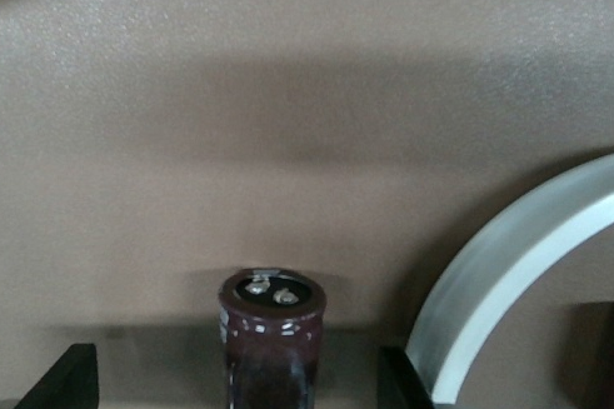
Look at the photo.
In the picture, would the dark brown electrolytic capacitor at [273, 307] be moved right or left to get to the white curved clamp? right
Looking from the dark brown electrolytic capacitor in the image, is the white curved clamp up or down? up
